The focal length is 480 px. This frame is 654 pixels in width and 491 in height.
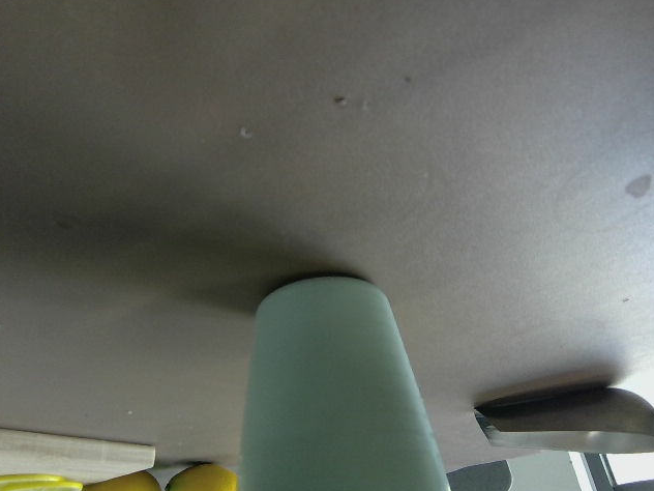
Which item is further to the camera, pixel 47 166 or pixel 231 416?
pixel 231 416

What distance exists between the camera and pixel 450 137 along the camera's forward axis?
0.133 m

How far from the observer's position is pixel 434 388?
35.3cm

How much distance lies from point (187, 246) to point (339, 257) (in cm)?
5.6

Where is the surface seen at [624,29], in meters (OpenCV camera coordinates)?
(0.069, -0.050, 0.109)

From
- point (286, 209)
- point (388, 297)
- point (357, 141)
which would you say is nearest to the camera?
point (357, 141)

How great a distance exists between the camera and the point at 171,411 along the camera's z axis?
1.080 ft

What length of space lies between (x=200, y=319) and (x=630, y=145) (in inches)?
6.92

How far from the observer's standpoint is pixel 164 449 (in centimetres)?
42.7

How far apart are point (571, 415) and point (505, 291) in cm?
22.1

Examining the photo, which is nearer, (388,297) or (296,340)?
(296,340)

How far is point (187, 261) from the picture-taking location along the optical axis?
17.2 cm

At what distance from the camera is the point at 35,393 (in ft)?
0.887

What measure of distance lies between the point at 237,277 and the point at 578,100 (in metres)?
0.128

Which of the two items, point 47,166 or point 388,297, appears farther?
point 388,297

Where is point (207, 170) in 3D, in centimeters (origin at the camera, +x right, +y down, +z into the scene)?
(-3.3, -2.1, 13.4)

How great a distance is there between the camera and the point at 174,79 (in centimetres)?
10.8

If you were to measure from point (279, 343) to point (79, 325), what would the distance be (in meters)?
0.095

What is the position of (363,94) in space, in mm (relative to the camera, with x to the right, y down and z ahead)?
(9, -37, 117)

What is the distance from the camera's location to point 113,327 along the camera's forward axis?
8.31 inches

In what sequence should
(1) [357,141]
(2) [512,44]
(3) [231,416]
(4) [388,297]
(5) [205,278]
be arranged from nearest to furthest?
(2) [512,44] < (1) [357,141] < (5) [205,278] < (4) [388,297] < (3) [231,416]

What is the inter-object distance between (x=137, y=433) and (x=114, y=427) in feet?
0.088

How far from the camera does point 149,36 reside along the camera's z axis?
3.89 inches
